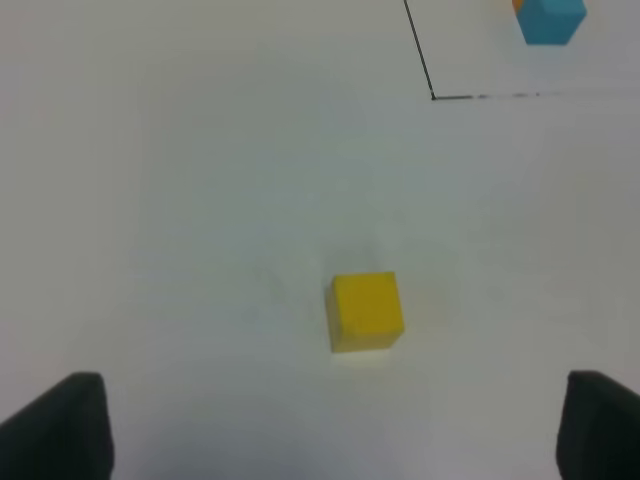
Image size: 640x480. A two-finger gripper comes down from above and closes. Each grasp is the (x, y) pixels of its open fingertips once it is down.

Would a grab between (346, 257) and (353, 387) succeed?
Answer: Yes

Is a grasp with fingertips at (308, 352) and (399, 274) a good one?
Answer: Yes

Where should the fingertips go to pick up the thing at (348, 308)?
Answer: [[312, 322], [407, 314]]

